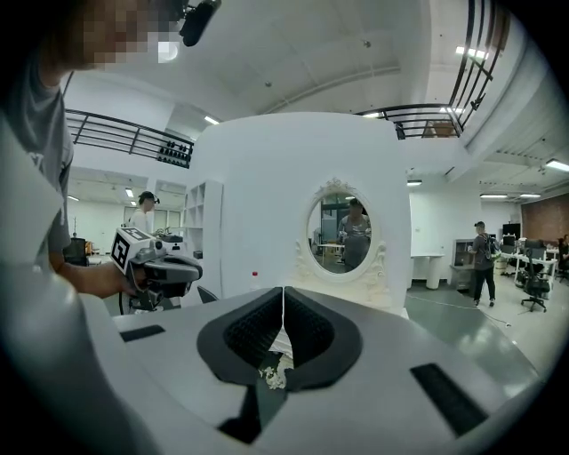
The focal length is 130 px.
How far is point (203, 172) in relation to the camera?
7.543 feet

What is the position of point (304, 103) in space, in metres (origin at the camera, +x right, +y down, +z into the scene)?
(0.708, -4.521, 4.006)

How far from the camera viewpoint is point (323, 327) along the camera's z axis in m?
0.065

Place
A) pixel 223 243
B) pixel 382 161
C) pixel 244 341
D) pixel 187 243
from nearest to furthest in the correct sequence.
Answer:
pixel 244 341 < pixel 382 161 < pixel 223 243 < pixel 187 243

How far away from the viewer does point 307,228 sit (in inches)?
39.92

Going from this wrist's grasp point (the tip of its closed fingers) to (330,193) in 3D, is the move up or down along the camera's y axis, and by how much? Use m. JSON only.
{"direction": "up", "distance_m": 0.272}

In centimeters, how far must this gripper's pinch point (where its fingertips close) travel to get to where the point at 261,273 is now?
125.5

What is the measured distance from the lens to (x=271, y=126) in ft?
4.326

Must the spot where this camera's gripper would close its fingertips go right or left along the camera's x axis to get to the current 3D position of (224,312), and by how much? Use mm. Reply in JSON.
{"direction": "left", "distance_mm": 29}

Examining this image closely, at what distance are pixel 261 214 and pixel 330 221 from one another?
0.665 meters

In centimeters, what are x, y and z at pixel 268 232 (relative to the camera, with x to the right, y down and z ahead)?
(-16.2, 7.2, 124.0)

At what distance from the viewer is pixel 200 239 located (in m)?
1.750

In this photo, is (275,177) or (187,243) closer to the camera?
(275,177)

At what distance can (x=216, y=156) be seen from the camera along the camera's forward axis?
2.032 m

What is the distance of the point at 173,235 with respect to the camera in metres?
2.262

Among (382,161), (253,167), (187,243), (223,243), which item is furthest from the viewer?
(187,243)

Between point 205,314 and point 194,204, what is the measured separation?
89.75 inches

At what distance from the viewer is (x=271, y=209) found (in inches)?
48.38

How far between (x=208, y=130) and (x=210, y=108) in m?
2.550

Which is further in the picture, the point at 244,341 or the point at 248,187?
the point at 248,187

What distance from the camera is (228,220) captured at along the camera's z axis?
1655mm

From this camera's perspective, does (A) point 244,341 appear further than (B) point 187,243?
No

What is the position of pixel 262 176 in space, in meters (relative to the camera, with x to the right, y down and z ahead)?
(-0.234, -0.495, 1.330)

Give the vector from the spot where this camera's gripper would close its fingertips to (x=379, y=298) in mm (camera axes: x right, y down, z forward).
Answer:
(557, 380, 535)

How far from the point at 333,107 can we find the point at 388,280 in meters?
5.651

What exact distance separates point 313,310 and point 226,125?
2.859m

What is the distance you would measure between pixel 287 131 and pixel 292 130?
2.06 inches
